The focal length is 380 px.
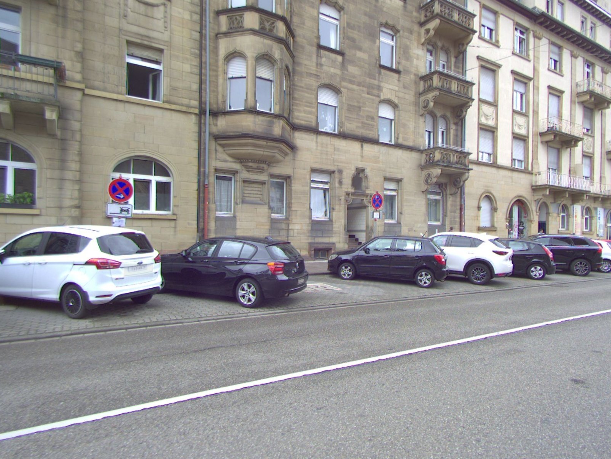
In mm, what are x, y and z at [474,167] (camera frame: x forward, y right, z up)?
(22320, 9987, 3489)

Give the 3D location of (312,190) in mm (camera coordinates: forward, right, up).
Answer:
(17254, 318, 1714)

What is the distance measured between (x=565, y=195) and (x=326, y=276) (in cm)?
2448

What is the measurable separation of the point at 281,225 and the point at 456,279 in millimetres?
6923

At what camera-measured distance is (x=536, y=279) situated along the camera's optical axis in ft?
45.5

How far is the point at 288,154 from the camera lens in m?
15.7

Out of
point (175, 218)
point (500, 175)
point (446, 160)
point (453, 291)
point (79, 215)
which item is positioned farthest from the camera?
point (500, 175)

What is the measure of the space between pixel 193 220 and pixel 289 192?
4.16 metres

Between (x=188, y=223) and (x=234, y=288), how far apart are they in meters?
6.24

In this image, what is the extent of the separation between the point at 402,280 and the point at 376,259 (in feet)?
3.74

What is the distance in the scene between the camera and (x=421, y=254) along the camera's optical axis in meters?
11.5

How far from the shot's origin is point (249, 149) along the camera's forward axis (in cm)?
1394

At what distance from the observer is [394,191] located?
758 inches

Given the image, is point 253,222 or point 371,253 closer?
point 371,253

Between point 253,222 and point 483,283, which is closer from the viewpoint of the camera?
point 483,283

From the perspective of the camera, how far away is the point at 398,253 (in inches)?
464

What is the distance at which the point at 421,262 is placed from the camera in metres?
11.5

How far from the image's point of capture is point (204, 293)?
8940 millimetres

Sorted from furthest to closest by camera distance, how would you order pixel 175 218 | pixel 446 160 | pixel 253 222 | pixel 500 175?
pixel 500 175 > pixel 446 160 > pixel 253 222 > pixel 175 218

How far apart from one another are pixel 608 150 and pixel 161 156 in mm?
34867

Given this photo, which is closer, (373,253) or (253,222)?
(373,253)

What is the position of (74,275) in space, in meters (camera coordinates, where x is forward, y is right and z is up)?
(6.51, -4.01, -0.77)

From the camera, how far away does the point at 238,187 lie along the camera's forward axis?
14.5 metres
